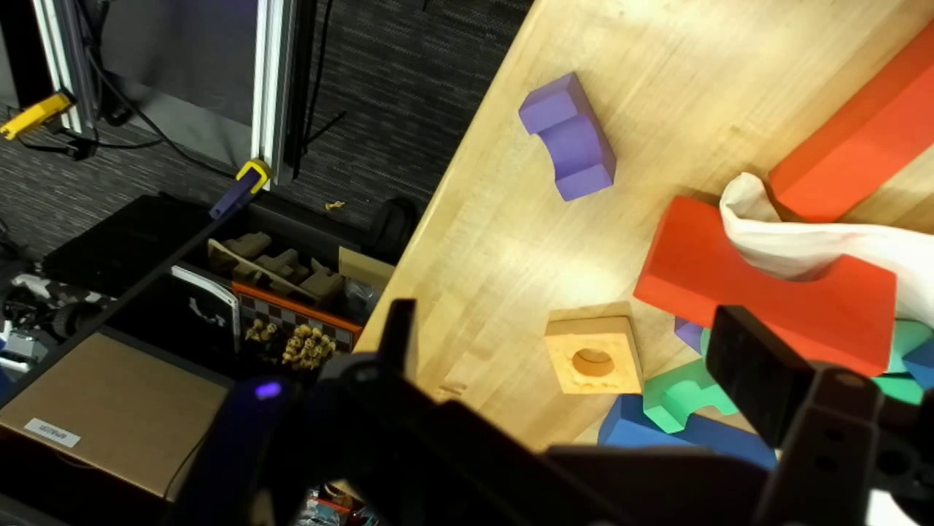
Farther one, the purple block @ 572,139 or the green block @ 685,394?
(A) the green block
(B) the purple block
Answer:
(A)
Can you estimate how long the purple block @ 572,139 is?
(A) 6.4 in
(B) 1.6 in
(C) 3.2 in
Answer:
(C)
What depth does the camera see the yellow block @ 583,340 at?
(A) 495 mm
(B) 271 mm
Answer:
(A)
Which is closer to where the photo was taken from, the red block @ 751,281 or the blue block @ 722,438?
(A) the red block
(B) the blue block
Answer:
(A)
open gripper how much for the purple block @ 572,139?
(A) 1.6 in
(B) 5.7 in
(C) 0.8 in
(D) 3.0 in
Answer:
(A)
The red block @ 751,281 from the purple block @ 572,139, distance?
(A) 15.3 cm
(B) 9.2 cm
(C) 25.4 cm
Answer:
(A)
